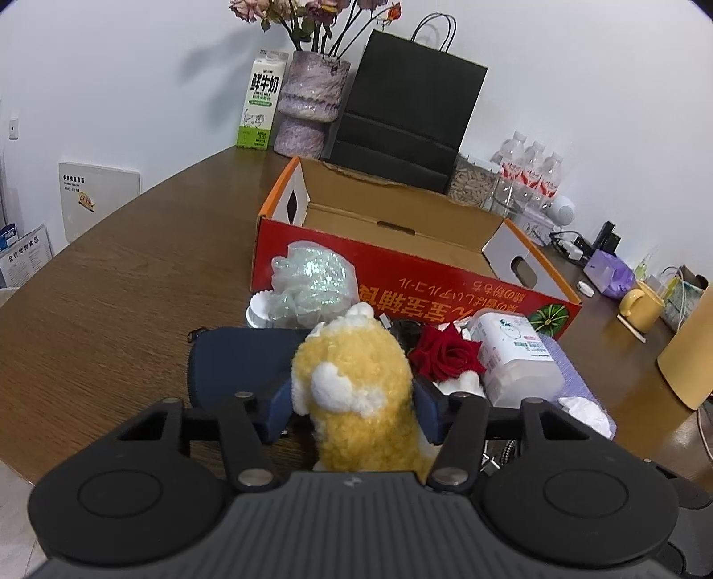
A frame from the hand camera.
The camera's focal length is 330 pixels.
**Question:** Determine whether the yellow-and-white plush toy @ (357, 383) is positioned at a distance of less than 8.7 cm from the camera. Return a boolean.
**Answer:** False

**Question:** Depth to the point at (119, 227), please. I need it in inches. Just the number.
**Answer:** 11.9

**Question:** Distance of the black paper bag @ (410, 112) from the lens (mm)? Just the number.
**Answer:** 605

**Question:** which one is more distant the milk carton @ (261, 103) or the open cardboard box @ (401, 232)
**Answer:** milk carton

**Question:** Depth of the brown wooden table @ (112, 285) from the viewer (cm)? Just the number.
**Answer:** 23.4

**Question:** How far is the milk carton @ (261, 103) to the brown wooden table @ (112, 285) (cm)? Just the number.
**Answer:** 56.7

